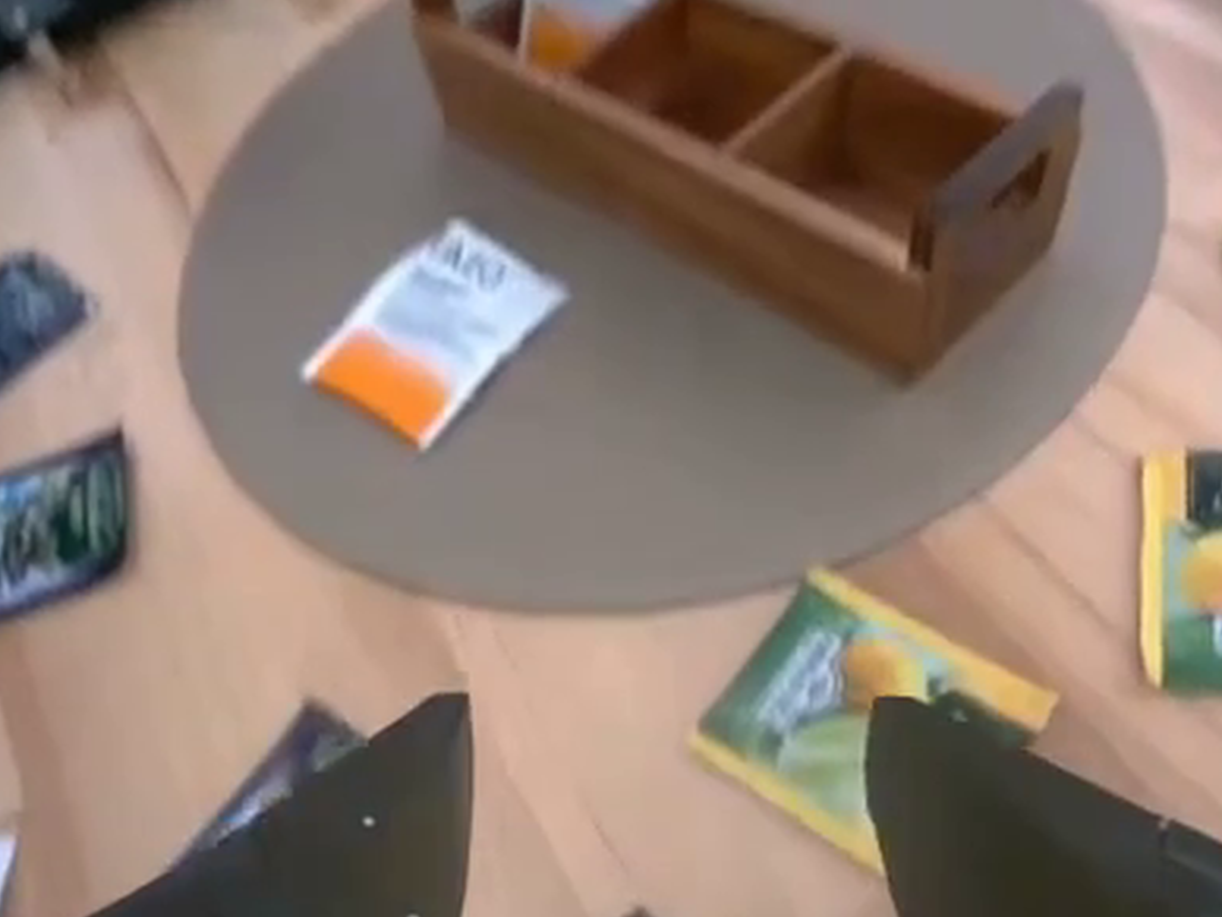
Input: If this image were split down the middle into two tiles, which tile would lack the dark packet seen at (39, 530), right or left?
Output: Right
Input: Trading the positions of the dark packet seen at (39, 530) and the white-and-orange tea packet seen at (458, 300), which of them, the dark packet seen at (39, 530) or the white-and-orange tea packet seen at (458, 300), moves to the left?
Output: The white-and-orange tea packet
